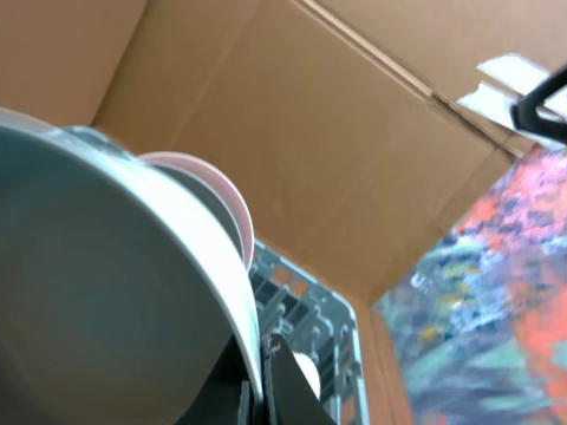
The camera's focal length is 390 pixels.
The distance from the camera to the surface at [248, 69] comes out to 77.7cm.
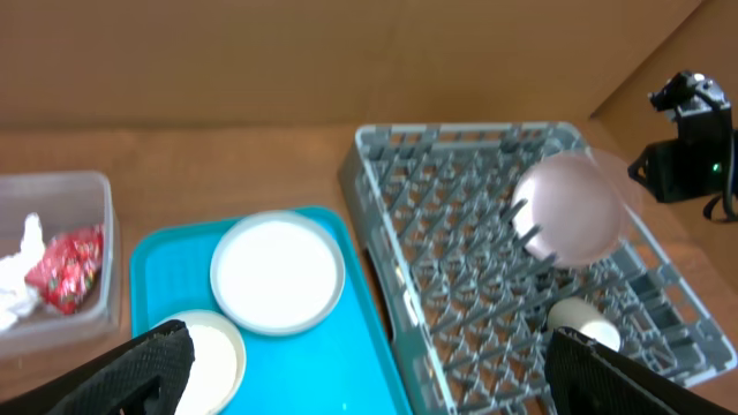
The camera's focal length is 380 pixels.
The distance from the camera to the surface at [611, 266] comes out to 69.3cm.
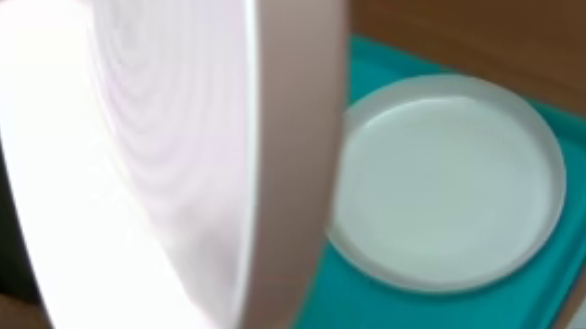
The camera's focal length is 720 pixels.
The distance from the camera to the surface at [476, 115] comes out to 59.7cm.
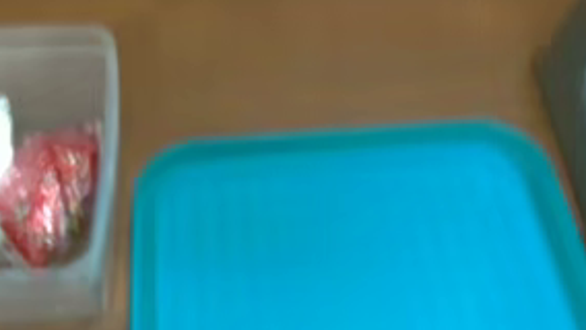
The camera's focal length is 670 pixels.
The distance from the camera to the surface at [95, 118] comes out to 49.0cm.
